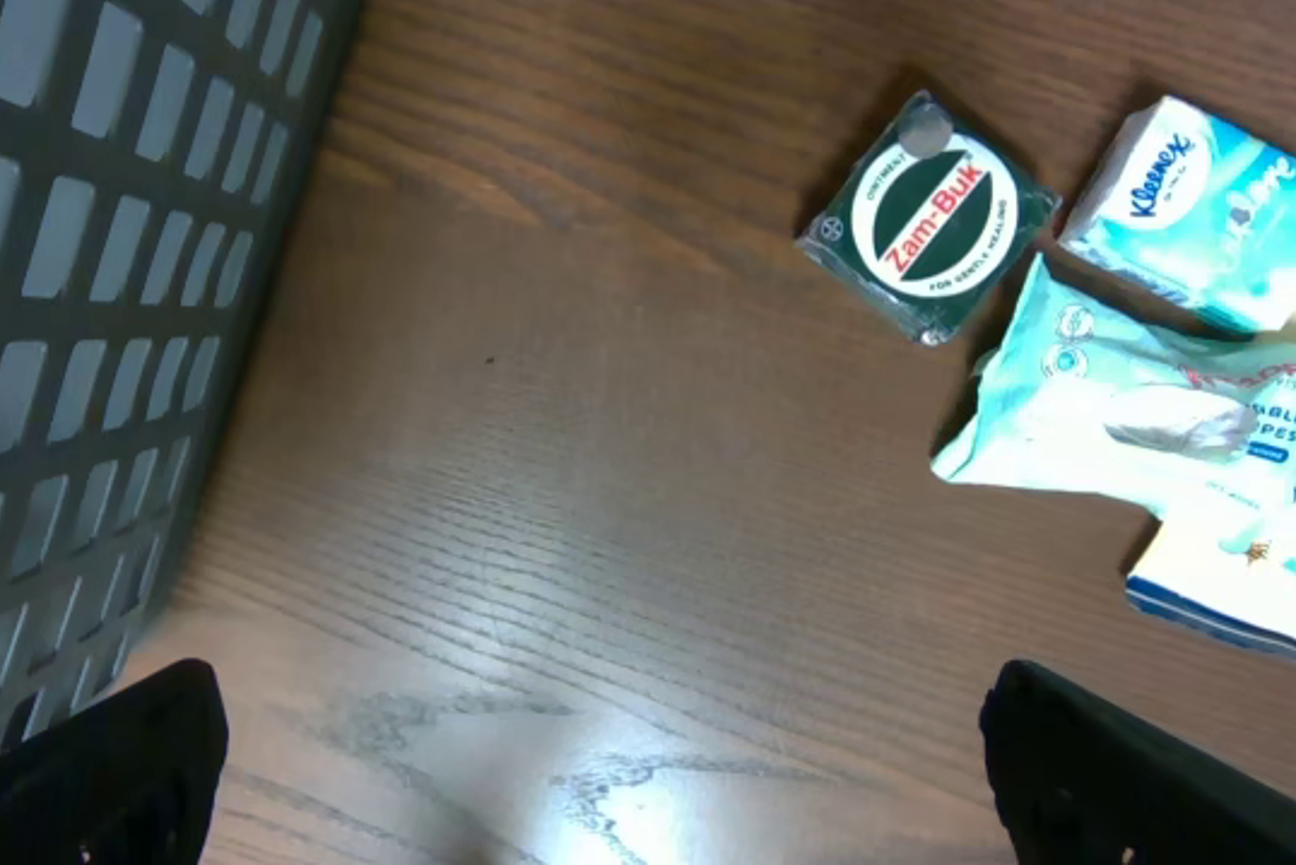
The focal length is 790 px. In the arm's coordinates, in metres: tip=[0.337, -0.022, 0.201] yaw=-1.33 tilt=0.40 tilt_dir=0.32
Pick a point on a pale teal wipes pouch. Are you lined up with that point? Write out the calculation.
Pale teal wipes pouch: at (1164, 420)
Where the gripper would land: (612, 486)
Offset right in the picture: about 0.183 m
Offset up in the picture: about 0.029 m
Picture right, in the arm's axes = (cos(yaw), sin(yaw)) = (cos(-1.33), sin(-1.33)) = (0.238, -0.971)
Picture up, in the arm's axes = (-sin(yaw), cos(yaw)) = (0.971, 0.238)
Move = offset right * picture right + offset up * picture up = 0.183 * (0.238, -0.971) + 0.029 * (0.971, 0.238) = (0.072, -0.171) m
New position = tip + move = (0.337, -0.022) + (0.072, -0.171) = (0.409, -0.193) m
Length of the move = sqrt(0.072^2 + (-0.171)^2) = 0.186 m
Lined up (within 0.02 m)? 0.186 >= 0.02, so no
